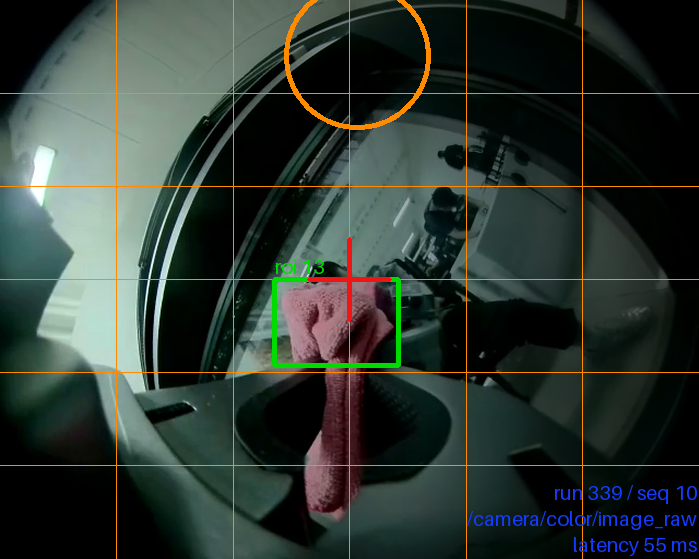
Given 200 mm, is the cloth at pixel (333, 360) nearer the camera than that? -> yes
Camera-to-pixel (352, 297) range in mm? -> about 96 mm
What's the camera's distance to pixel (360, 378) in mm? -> about 83 mm
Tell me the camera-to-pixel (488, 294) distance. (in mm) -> about 908 mm
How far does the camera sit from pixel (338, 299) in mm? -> about 97 mm
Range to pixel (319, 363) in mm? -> about 86 mm
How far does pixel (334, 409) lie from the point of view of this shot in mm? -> about 75 mm
